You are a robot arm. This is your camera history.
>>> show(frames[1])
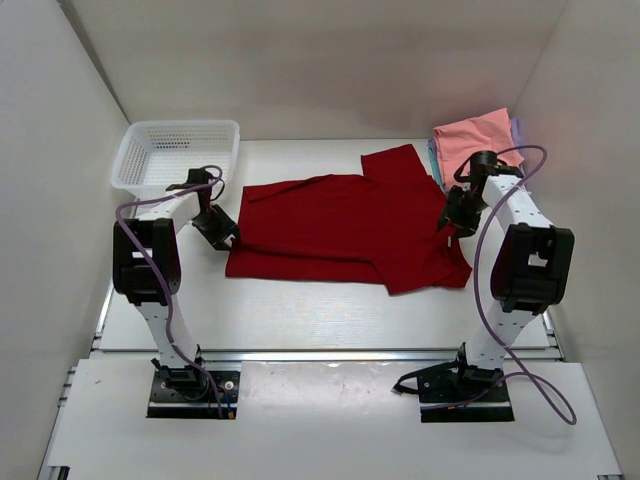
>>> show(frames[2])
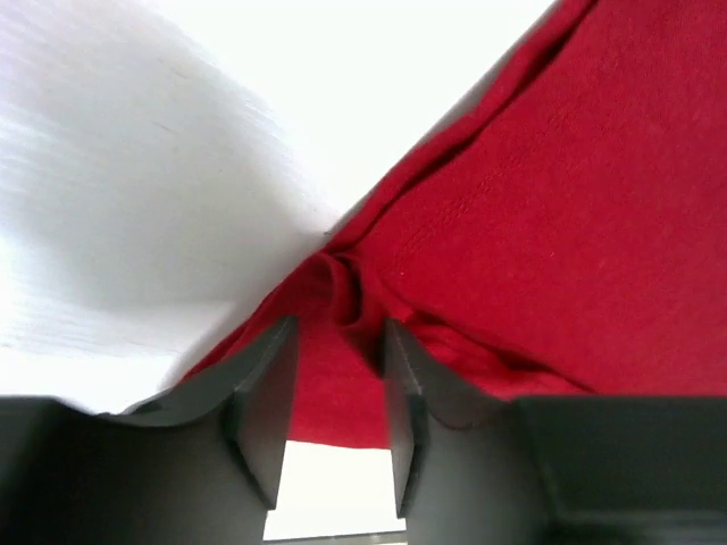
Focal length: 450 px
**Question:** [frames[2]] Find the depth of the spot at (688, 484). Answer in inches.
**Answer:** 1.2 inches.

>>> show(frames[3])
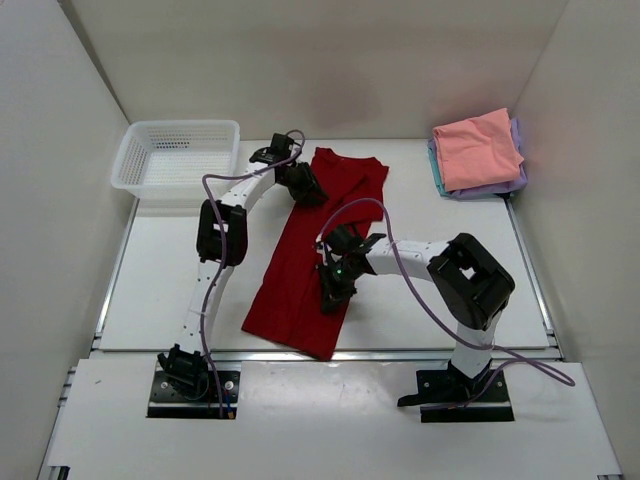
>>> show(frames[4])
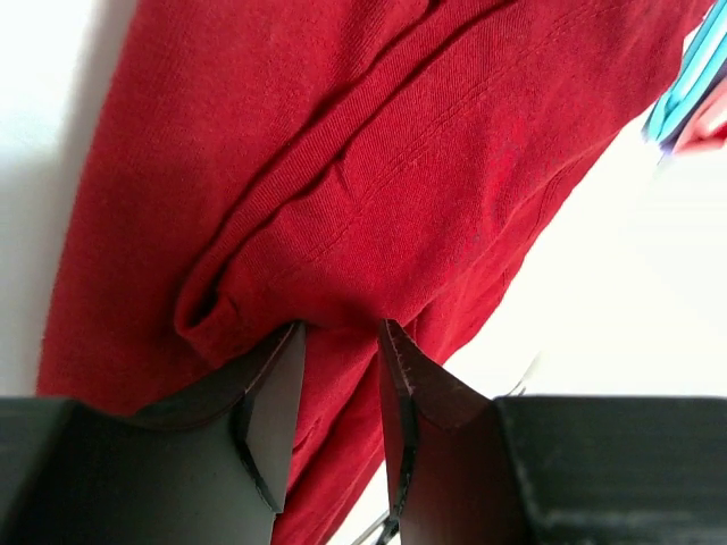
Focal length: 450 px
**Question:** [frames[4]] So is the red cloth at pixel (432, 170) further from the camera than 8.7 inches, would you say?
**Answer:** No.

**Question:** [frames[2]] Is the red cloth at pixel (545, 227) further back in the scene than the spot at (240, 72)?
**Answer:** Yes.

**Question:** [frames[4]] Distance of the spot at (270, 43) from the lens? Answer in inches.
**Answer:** 3.6 inches.

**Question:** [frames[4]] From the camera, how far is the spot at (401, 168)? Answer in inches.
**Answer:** 5.4 inches.

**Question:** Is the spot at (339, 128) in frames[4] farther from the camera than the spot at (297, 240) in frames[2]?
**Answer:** No.

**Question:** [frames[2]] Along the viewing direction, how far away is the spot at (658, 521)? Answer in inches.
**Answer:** 1.1 inches.

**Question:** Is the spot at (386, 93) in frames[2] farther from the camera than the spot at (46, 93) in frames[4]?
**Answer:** Yes.

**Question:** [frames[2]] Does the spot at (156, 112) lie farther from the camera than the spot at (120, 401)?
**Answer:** No.

